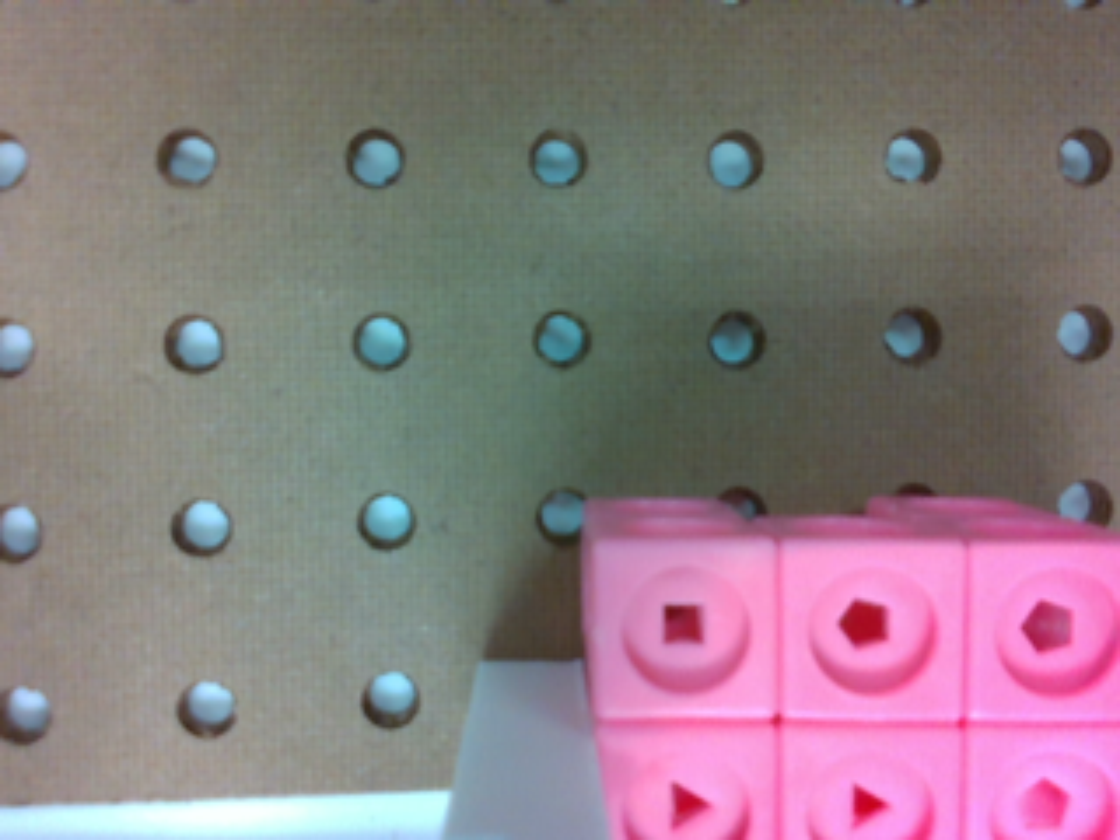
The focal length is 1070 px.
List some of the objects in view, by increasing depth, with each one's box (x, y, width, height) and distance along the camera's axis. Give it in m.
pink plastic cube: [780, 724, 182, 116]; 0.116 m
brown pegboard: [0, 0, 1120, 802]; 0.149 m

